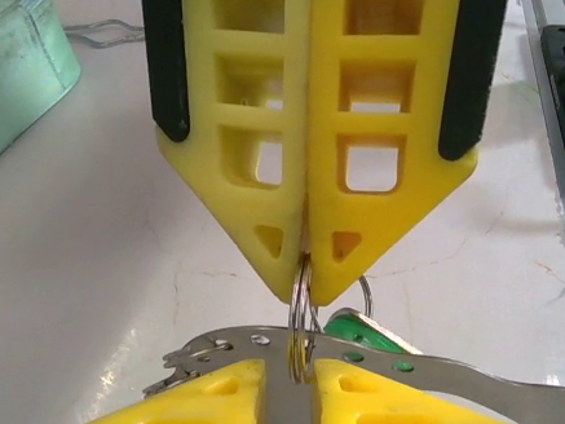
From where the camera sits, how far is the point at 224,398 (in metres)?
0.076

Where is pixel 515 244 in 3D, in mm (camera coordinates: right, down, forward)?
(139, 20, 304)

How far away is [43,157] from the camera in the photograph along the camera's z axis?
39.3 cm

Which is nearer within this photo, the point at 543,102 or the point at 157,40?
the point at 157,40

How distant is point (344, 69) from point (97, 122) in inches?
15.19

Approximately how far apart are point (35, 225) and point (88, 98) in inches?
5.77

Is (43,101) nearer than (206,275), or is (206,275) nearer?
(206,275)

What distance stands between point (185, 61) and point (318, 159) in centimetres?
2.5

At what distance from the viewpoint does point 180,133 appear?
80 millimetres

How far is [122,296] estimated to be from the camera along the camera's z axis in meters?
0.301

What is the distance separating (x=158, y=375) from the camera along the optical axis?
0.875 ft

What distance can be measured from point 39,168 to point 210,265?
172 mm

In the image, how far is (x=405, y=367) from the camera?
10.7 cm

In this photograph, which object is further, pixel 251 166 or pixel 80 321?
pixel 80 321

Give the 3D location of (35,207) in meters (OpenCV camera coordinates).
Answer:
(-0.175, -0.003, 0.357)

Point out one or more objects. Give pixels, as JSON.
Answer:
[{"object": "keyring", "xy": [300, 321]}]

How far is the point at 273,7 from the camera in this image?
7.7cm

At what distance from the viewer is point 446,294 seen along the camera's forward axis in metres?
0.285
